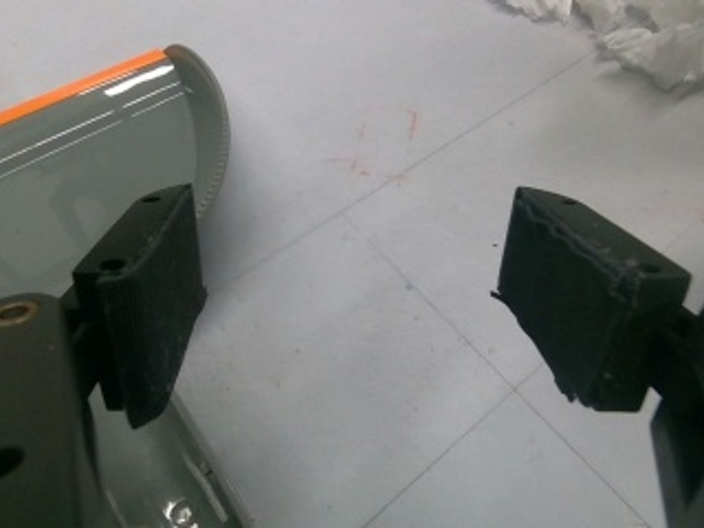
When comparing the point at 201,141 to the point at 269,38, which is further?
the point at 269,38

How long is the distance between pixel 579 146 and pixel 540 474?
0.142 metres

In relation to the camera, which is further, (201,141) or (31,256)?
(201,141)

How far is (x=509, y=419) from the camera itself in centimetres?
15.5

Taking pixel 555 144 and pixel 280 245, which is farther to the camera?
pixel 555 144

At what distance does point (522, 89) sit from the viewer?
0.774ft

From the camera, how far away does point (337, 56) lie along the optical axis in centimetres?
24.5

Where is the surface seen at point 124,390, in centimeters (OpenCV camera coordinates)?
(-3.8, 2.1, 7.7)

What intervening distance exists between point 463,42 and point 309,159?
0.372 ft

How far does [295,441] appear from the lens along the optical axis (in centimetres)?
14.7

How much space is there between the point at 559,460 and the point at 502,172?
11.6 cm

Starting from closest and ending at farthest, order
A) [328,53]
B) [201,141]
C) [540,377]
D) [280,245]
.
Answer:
1. [540,377]
2. [280,245]
3. [201,141]
4. [328,53]

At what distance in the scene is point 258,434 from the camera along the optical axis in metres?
0.148

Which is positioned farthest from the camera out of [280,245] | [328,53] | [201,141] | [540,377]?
[328,53]

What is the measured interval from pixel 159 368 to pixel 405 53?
0.219 metres

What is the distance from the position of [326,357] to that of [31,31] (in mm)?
245

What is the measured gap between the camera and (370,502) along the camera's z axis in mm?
139

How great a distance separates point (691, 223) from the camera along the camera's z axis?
0.197 meters

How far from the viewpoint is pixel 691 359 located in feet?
0.233

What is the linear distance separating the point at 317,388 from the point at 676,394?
10.5 centimetres

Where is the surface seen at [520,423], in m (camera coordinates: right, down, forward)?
(0.053, 0.051, 0.154)

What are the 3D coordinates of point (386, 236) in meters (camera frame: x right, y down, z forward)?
(0.013, -0.011, 0.189)

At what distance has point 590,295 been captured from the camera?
0.272ft
